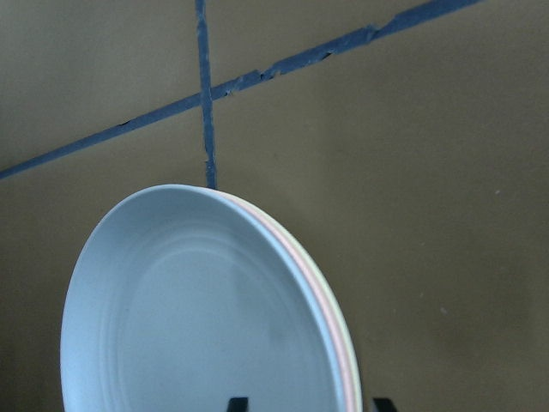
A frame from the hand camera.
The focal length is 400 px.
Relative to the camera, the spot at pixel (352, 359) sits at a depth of 7.2 inches.
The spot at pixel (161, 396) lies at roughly 10.6 inches from the camera.
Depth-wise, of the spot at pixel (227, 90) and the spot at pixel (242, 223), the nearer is the spot at pixel (242, 223).
